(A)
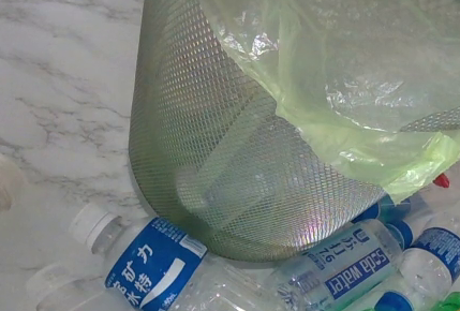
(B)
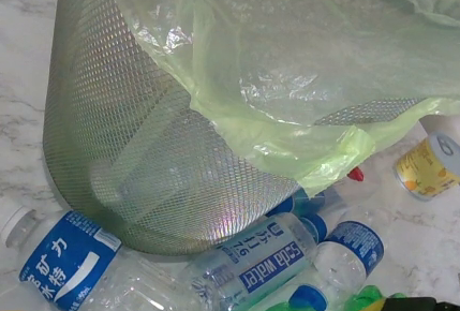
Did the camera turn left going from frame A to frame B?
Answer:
No
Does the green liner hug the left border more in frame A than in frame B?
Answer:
No
